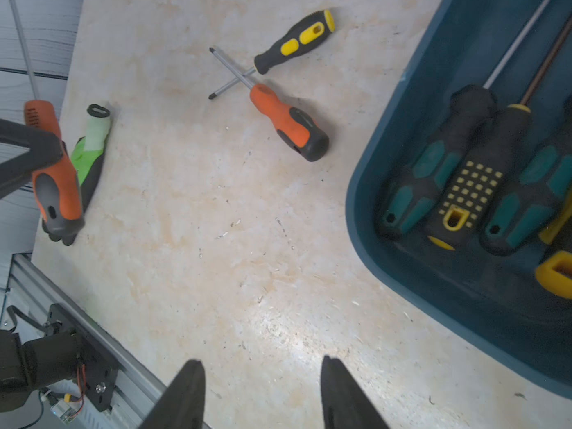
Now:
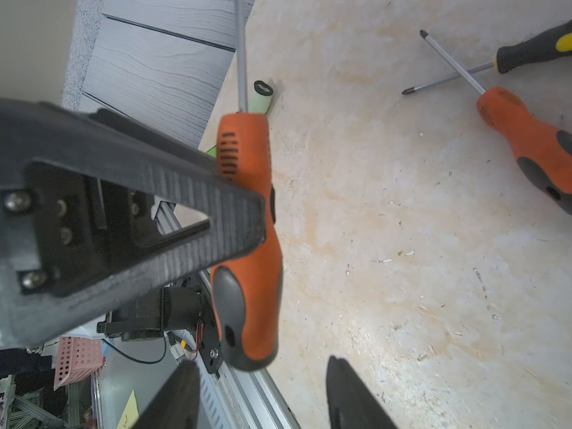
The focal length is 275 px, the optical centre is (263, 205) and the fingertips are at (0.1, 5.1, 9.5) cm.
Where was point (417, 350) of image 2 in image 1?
[256, 295]
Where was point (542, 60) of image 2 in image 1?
[280, 62]
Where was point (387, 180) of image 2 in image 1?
[212, 169]
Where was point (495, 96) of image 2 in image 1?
[257, 91]
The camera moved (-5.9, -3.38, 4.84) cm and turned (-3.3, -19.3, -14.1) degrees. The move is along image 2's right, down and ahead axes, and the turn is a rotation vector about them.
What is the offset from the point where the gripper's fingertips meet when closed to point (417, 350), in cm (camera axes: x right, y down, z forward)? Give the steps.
Same point in image 1: (256, 295)
Lens distortion: small
Without the rotation = (256, 295) rotated by (3.3, 19.3, 14.1) degrees = (329, 288)
Shift in x = 329 - 417 = -88 px
Pixels from centre = 329 - 263 = 66 px
Depth = (focal length · move right - pixels from centre · move ahead) / shift = (275 · (-5.9) - 66 · 4.84) / (-88) = (-1622.5 - 319.44) / (-88) = -1941.94 / (-88) = 22.1 cm
Right of the camera ≈ 12.4 cm
Down from the camera ≈ 10.8 cm
From the fingertips = (right, down, depth) - fingertips = (12.4, 10.8, 22.1) - (0.1, 5.1, 9.5) = (12.3, 5.7, 12.6) cm
Between the fingers? no
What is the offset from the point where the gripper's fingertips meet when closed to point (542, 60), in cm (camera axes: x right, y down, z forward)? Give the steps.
Same point in image 1: (280, 62)
Lens distortion: small
Without the rotation = (280, 62) rotated by (3.3, 19.3, 14.1) degrees = (424, 46)
Shift in x = 424 - 542 = -118 px
Pixels from centre = 424 - 263 = 161 px
Depth = (focal length · move right - pixels from centre · move ahead) / shift = (275 · (-5.9) - 161 · 4.84) / (-118) = (-1622.5 - 779.24) / (-118) = -2401.74 / (-118) = 20.4 cm
Right of the camera ≈ 20.7 cm
Down from the camera ≈ -10.0 cm
From the fingertips = (right, down, depth) - fingertips = (20.7, -10.0, 20.4) - (0.1, 5.1, 9.5) = (20.6, -15.1, 10.9) cm
Between the fingers? no
